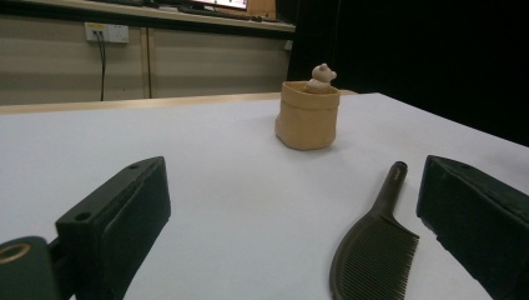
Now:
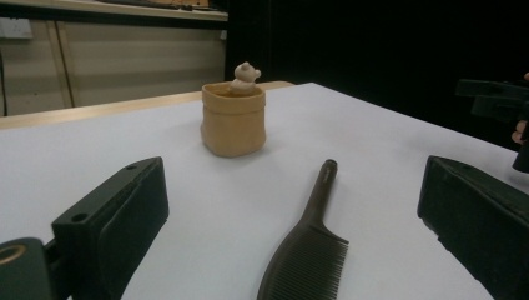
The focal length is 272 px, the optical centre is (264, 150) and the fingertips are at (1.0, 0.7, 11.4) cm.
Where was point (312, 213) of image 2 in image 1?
[382, 205]
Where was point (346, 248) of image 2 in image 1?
[416, 241]
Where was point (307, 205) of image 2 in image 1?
[377, 199]
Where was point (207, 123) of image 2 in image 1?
[284, 116]
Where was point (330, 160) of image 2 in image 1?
[400, 162]
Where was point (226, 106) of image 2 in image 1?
[304, 101]
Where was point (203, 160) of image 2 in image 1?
[277, 150]
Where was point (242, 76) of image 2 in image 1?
[319, 76]
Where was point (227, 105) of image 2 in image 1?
[305, 100]
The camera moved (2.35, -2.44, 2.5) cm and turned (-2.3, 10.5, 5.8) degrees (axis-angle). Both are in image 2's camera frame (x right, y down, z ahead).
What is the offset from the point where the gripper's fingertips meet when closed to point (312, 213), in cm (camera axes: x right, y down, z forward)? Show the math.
Same point in image 1: (382, 205)
Lens distortion: small
Without the rotation = (382, 205) rotated by (2.3, -10.5, -5.8) degrees = (330, 182)
Shift in y = 182 − 213 = -31 px
Pixels from centre = 182 − 150 = 32 px
Depth = (focal length × move down − pixels from centre × move ahead) ÷ shift = (272 × (-2.44) − 32 × 2.5) ÷ (-31) = (-663.68 − 80) ÷ (-31) = -743.68 ÷ (-31) = 24.0 cm
Right of the camera = (x − centre x) × depth ÷ focal length = (312 − 264) × 24.0 ÷ 272 = 4.2 cm
Down from the camera = (y − centre y) × depth ÷ focal length = (213 − 150) × 24.0 ÷ 272 = 5.6 cm
From the fingertips = (right, down, depth) − fingertips = (4.2, 5.6, 24.0) − (1.0, 0.7, 11.4) = (3.2, 4.9, 12.6) cm
If I closed now, would that point be between the fingertips? no
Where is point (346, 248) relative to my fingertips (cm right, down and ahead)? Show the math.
Same point in image 1: (416, 241)
Lens distortion: small
Without the rotation = (416, 241) rotated by (2.3, -10.5, -5.8) degrees = (362, 210)
Shift in y = 210 − 248 = -38 px
Pixels from centre = 210 − 150 = 60 px
Depth = (focal length × move down − pixels from centre × move ahead) ÷ shift = (272 × (-2.44) − 60 × 2.5) ÷ (-38) = (-663.68 − 150) ÷ (-38) = -813.68 ÷ (-38) = 21.4 cm
Right of the camera = (x − centre x) × depth ÷ focal length = (346 − 264) × 21.4 ÷ 272 = 6.5 cm
Down from the camera = (y − centre y) × depth ÷ focal length = (248 − 150) × 21.4 ÷ 272 = 7.7 cm
From the fingertips = (right, down, depth) − fingertips = (6.5, 7.7, 21.4) − (1.0, 0.7, 11.4) = (5.5, 7.0, 10.0) cm
If I closed now, would that point be between the fingertips? no
